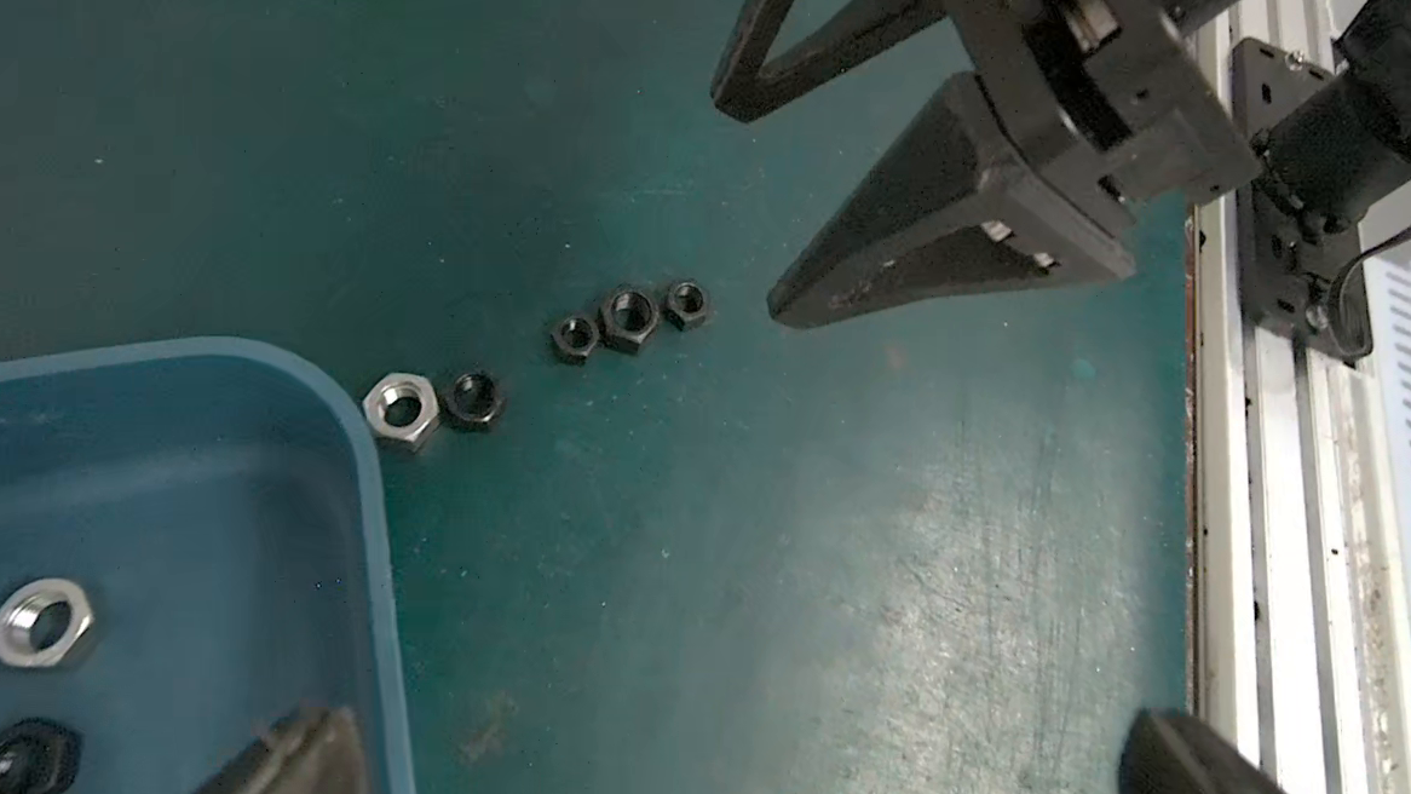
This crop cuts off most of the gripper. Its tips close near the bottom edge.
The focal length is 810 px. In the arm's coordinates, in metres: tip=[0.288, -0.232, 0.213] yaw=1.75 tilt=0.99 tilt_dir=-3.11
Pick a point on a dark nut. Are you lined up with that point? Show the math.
Dark nut: pixel (23, 760)
Where the gripper would land if lowered straight down: (602, 771)
Gap right in the picture ≈ -0.163 m
Gap up in the picture ≈ 0.002 m
Picture right, in the arm's axes = (cos(yaw), sin(yaw)) = (cos(1.75), sin(1.75)) = (-0.178, 0.984)
Picture up, in the arm's axes = (-sin(yaw), cos(yaw)) = (-0.984, -0.178)
Move = gap right × picture right + gap up × picture up = -0.163 × (-0.178, 0.984) + 0.002 × (-0.984, -0.178) = (0.027, -0.161) m
Target = tip + move = (0.288, -0.232) + (0.027, -0.161) = (0.315, -0.393) m
Length of the move = √(0.027² + (-0.161)²) = 0.163 m
Lined up (within 0.02 m)? 0.163 ≥ 0.02, so no
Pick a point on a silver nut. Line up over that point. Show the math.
Silver nut: pixel (403, 402)
Where the gripper would land if lowered straight down: (602, 771)
Gap right in the picture ≈ -0.082 m
Gap up in the picture ≈ 0.111 m
Picture right, in the arm's axes = (cos(yaw), sin(yaw)) = (cos(1.75), sin(1.75)) = (-0.178, 0.984)
Picture up, in the arm's axes = (-sin(yaw), cos(yaw)) = (-0.984, -0.178)
Move = gap right × picture right + gap up × picture up = -0.082 × (-0.178, 0.984) + 0.111 × (-0.984, -0.178) = (-0.095, -0.100) m
Target = tip + move = (0.288, -0.232) + (-0.095, -0.100) = (0.193, -0.332) m
Length of the move = √((-0.095)² + (-0.100)²) = 0.138 m
Lined up already (within 0.02 m)? 0.138 ≥ 0.02, so no
